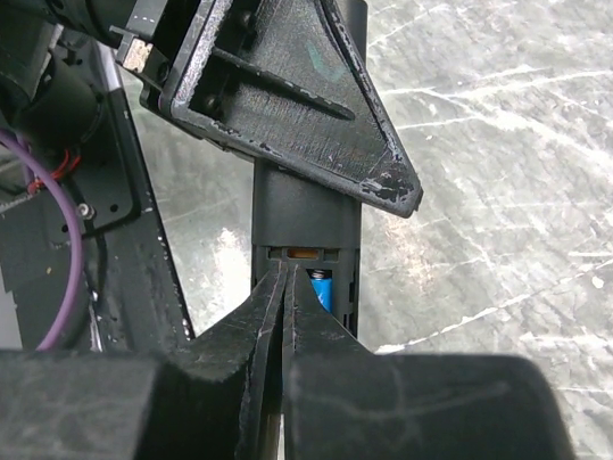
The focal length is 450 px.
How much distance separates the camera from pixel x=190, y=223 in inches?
Roughly 12.9 in
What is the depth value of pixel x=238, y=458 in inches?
Roughly 2.5 in
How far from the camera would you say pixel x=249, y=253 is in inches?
Roughly 12.5 in
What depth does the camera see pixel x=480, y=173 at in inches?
Roughly 12.2 in
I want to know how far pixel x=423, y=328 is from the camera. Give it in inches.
Roughly 11.3 in
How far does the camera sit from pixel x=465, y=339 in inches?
Roughly 11.1 in
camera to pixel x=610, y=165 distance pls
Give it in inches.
Roughly 11.7 in
